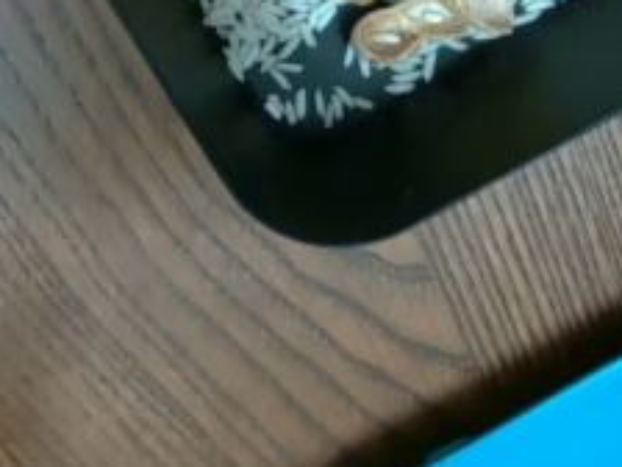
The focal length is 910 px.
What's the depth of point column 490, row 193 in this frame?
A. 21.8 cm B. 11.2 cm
A

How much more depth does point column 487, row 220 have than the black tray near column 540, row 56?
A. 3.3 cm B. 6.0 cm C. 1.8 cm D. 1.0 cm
A

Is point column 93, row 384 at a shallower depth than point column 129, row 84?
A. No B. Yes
A

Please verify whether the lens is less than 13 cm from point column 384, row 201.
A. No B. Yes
A

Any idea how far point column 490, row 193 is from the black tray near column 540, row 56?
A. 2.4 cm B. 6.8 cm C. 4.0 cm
C

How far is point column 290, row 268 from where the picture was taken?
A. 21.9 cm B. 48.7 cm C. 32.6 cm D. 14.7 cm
A

